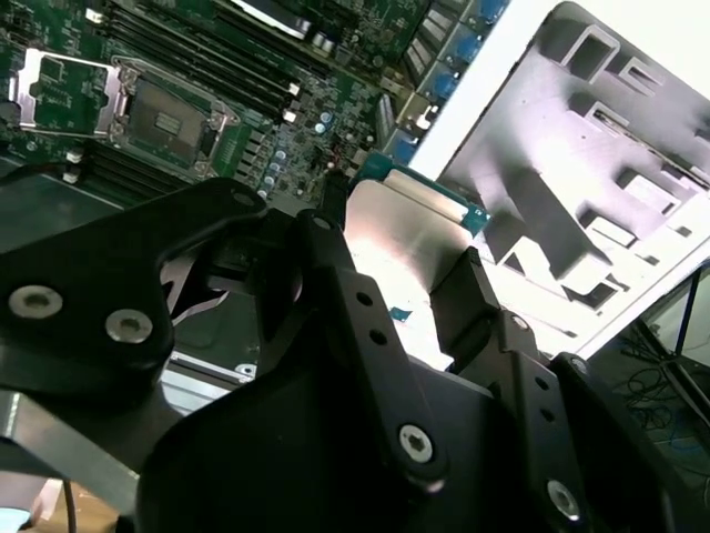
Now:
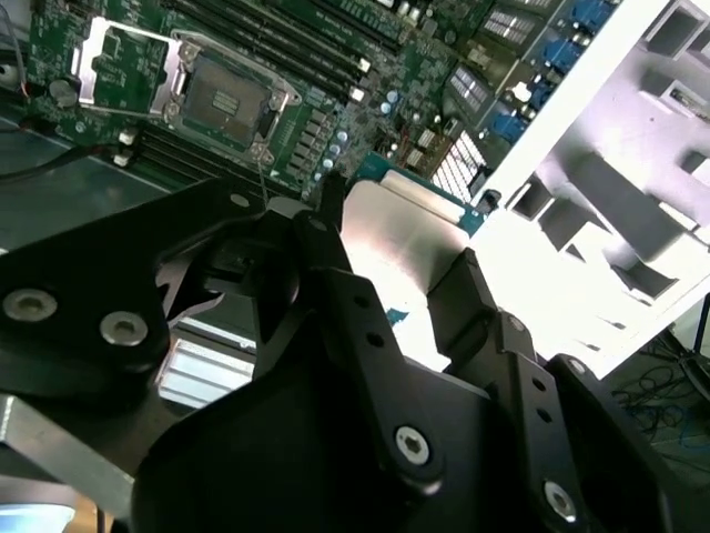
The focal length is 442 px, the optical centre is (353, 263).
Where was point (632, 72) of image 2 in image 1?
[561, 93]
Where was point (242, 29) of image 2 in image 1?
[178, 55]
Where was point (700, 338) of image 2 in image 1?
[681, 341]
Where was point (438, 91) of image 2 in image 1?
[371, 112]
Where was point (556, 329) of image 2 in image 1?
hidden
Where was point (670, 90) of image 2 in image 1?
[593, 111]
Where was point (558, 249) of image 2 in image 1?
[497, 261]
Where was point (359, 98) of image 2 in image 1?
[292, 119]
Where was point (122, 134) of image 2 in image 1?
[69, 154]
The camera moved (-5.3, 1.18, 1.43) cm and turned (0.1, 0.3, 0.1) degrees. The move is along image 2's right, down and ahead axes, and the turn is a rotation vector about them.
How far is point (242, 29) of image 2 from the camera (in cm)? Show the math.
In image 1: (178, 55)
Lens distortion: small
Without the rotation = (178, 55) rotated by (-0.1, -0.3, -0.1) degrees = (175, 56)
Parallax in x = 175 - 242 = -67 px
Pixels from centre = 175 - 353 = -178 px
Depth = (focal length * move right - pixels from centre * move ahead) / parallax = (442 * (-5.3) - (-178) * 1.43) / (-67) = (-2342.6 - (-254.54)) / (-67) = -2088.06 / (-67) = 31.2 cm
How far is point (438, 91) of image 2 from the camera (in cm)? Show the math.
In image 1: (371, 112)
Lens distortion: small
Without the rotation = (371, 112) rotated by (-0.1, -0.3, -0.1) degrees = (368, 113)
Parallax in x = 368 - 438 = -70 px
Pixels from centre = 368 - 353 = 15 px
Depth = (focal length * move right - pixels from centre * move ahead) / parallax = (442 * (-5.3) - 15 * 1.43) / (-70) = (-2342.6 - 21.45) / (-70) = -2364.05 / (-70) = 33.8 cm
